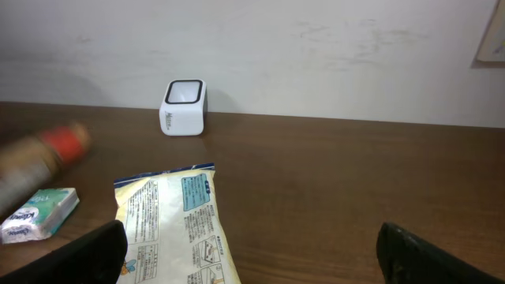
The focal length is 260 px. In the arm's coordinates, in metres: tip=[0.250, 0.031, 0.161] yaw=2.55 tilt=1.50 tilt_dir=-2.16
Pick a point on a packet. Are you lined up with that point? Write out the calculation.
Packet: pixel (34, 223)
Spot straight below the gripper: below the image
Offset right in the image: about -0.249 m
Offset up in the image: about 0.138 m
Image right, in the arm's axes = (cos(yaw), sin(yaw)) = (cos(2.55), sin(2.55)) = (-0.830, 0.558)
Image up, in the arm's axes = (-sin(yaw), cos(yaw)) = (-0.558, -0.830)
Move = offset right * image right + offset up * image up = -0.249 * (-0.830, 0.558) + 0.138 * (-0.558, -0.830) = (0.130, -0.253) m
Goal = tip + move = (0.250, 0.031) + (0.130, -0.253) = (0.380, -0.222) m
Distance to move = sqrt(0.130^2 + (-0.253)^2) = 0.284 m
Lined up (within 0.02 m)? 0.284 >= 0.02, so no
